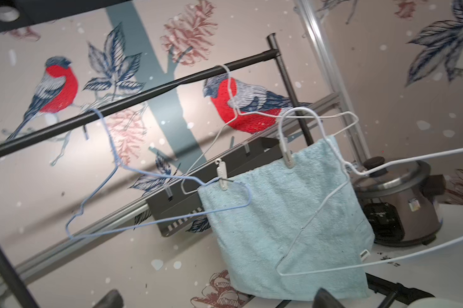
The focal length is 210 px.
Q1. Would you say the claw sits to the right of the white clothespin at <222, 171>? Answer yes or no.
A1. No.

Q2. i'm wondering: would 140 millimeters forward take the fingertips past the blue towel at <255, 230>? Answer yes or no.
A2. No.

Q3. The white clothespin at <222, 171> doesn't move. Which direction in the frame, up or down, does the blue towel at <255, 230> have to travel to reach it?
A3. up

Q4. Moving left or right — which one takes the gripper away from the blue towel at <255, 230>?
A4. left

